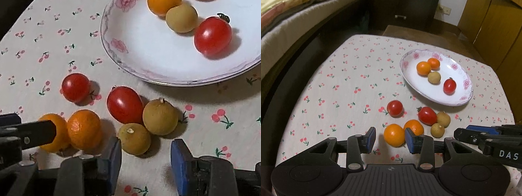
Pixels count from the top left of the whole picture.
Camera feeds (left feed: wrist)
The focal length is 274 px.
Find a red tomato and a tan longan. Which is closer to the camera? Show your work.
Red tomato: pixel (213, 36), depth: about 22.8 cm
Tan longan: pixel (181, 17), depth: about 25.5 cm
Comparison: 22.8 < 25.5
Closer to the camera: red tomato
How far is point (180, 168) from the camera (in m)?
0.11
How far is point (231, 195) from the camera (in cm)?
7.1
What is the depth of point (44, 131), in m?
0.20
